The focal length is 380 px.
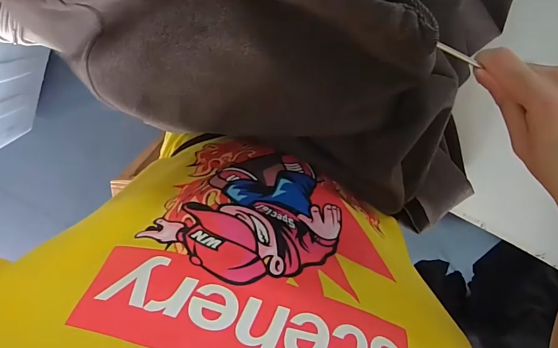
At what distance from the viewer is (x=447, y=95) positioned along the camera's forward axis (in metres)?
0.31

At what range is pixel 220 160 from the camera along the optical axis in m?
0.34

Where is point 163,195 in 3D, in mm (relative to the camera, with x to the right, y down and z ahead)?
(-89, 17, 290)

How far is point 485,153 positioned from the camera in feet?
1.50

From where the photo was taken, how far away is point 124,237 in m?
0.24

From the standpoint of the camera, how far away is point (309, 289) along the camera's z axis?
24.1 cm

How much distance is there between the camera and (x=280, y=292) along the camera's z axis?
22.9cm

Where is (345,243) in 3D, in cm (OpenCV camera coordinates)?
(5.3, 5.2, 29.2)

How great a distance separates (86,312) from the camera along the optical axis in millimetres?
176

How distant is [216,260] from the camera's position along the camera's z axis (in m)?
0.23

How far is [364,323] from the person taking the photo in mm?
233
